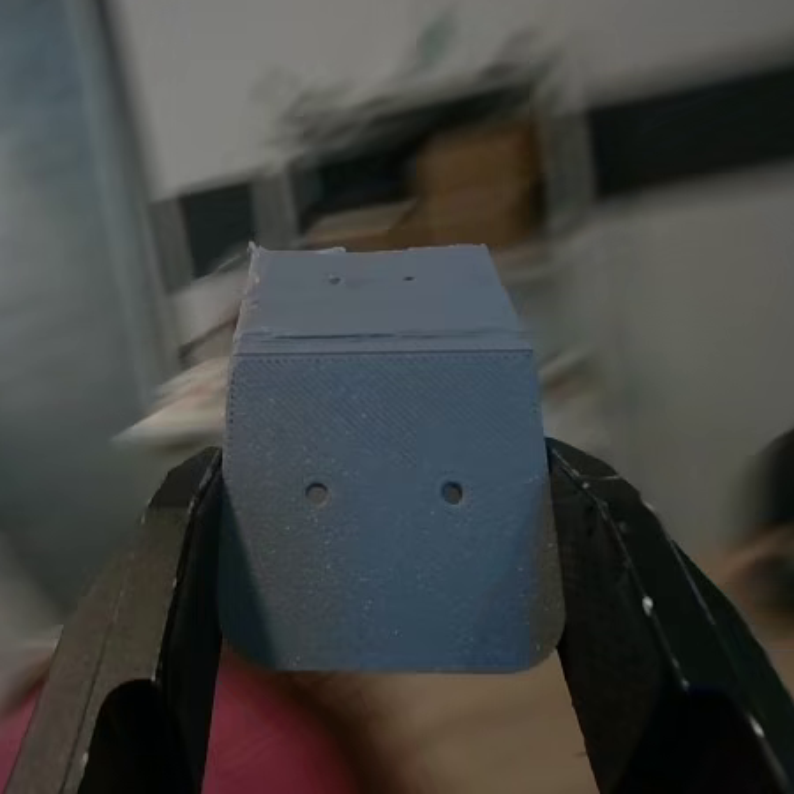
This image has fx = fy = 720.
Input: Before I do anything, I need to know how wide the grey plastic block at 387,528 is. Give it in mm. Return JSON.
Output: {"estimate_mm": 43}
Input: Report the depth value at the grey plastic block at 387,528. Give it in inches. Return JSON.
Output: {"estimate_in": 4}
